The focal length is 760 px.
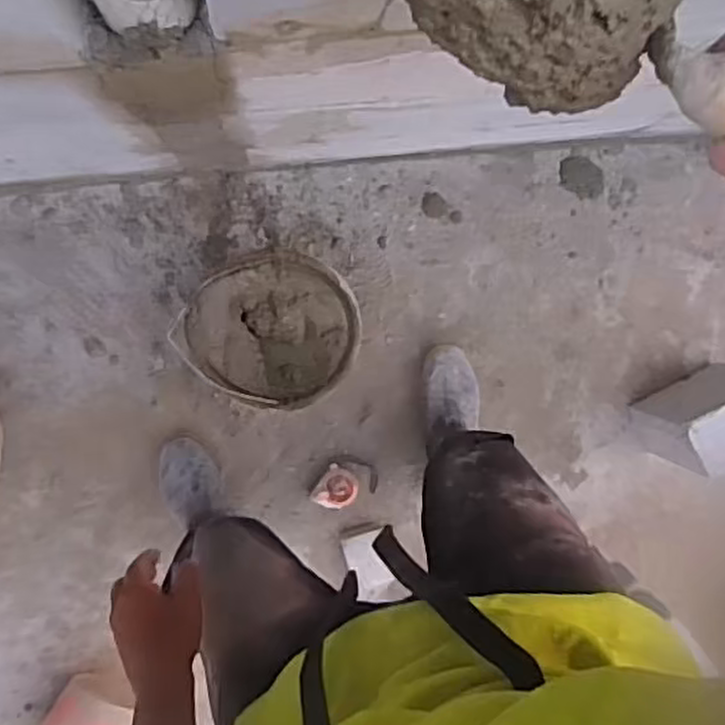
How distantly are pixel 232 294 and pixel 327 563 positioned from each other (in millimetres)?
540

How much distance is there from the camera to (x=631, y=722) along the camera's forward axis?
0.332m

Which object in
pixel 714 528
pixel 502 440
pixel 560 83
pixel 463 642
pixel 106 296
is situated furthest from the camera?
pixel 714 528

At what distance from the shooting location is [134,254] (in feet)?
4.153

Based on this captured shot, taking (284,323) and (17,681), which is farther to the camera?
(17,681)

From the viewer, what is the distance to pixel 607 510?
1.413 meters

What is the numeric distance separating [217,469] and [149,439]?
132mm

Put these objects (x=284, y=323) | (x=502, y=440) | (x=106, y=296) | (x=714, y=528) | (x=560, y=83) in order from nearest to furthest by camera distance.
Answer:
(x=560, y=83)
(x=502, y=440)
(x=284, y=323)
(x=106, y=296)
(x=714, y=528)

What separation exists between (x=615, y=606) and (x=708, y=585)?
3.200 feet

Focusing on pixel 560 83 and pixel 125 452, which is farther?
pixel 125 452

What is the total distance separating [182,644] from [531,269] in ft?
3.118

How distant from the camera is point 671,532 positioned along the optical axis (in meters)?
1.427

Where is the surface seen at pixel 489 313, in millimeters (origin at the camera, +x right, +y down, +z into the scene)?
(223, -86, 1350)

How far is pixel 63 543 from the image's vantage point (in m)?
1.280

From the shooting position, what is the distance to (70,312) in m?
1.254

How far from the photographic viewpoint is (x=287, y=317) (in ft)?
3.764

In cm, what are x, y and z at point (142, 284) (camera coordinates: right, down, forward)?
(-37.6, -13.2, 127.6)

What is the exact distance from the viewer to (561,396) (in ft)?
4.538

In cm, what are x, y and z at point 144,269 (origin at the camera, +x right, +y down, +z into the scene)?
(-37.1, -15.7, 127.3)

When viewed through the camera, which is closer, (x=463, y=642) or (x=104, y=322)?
(x=463, y=642)

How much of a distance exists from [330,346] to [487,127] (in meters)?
0.395

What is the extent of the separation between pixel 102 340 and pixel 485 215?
0.695m

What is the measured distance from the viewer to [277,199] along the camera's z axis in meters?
1.269
